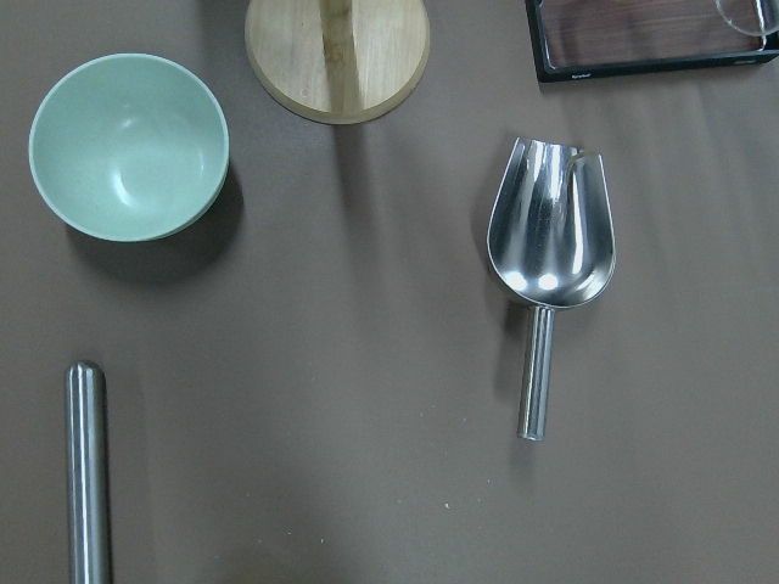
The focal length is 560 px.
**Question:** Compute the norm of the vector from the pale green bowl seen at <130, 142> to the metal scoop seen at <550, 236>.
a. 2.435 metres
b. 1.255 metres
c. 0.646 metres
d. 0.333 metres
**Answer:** d. 0.333 metres

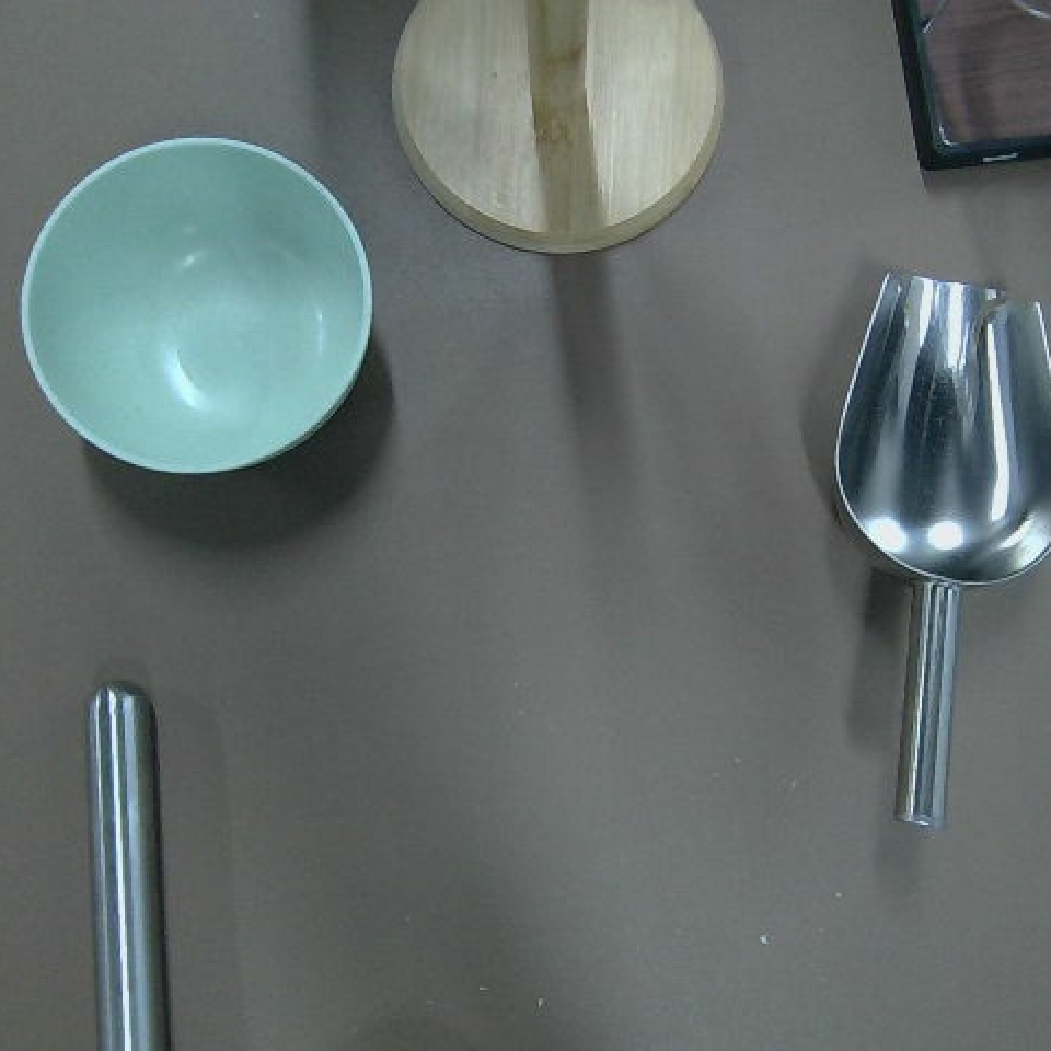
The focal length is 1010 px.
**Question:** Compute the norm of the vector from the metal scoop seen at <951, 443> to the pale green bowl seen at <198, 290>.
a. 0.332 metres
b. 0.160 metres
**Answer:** a. 0.332 metres

